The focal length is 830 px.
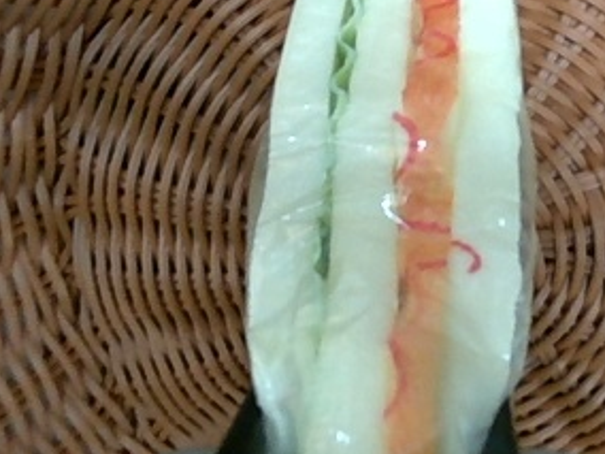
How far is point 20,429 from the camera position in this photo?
242 mm

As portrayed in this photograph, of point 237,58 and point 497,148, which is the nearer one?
point 497,148

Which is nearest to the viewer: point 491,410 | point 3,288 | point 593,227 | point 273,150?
point 491,410

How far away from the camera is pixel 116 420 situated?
25.8 centimetres

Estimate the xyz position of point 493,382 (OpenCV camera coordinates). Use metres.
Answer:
(0.031, 0.025, 0.134)

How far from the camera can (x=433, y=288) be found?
0.139 meters

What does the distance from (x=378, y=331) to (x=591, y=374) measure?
0.114 metres

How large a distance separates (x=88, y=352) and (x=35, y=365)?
1.5 centimetres

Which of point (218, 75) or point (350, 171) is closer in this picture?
point (350, 171)

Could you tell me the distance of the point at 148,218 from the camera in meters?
0.241

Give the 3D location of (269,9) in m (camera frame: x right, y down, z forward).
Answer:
(-0.008, -0.058, 0.219)

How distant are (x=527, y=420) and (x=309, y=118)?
0.124 metres

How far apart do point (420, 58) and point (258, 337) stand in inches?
2.40

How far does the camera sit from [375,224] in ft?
0.474

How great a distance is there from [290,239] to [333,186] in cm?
1.2

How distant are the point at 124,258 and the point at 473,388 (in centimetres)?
13.8

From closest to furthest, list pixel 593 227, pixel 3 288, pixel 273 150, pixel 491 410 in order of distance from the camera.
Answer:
pixel 491 410, pixel 273 150, pixel 593 227, pixel 3 288

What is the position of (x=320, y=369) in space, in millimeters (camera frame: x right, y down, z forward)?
(3, 23, 137)

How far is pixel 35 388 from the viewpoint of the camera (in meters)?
0.247

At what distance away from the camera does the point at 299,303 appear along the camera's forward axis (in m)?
0.143

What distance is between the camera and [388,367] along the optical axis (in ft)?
0.443

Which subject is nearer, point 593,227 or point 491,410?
point 491,410

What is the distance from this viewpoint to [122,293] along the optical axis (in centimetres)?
24.8
